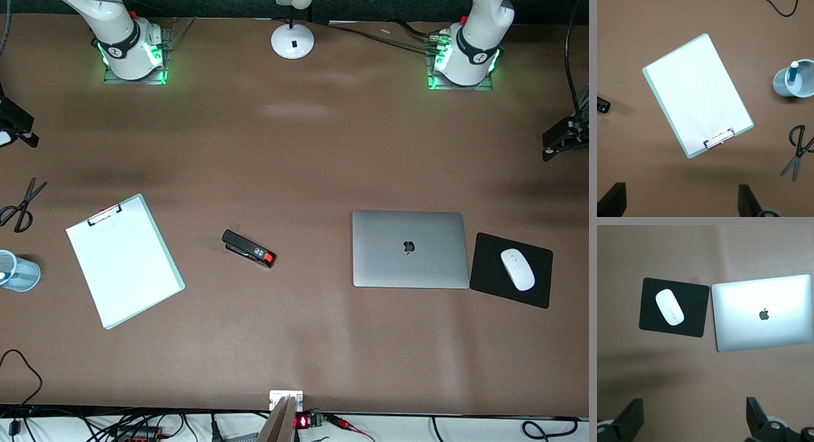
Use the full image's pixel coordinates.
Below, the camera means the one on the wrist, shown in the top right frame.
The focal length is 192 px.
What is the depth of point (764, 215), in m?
0.10
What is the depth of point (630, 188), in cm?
60.3
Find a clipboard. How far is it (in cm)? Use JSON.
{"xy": [697, 94], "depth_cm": 56.6}
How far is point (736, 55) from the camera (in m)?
0.55
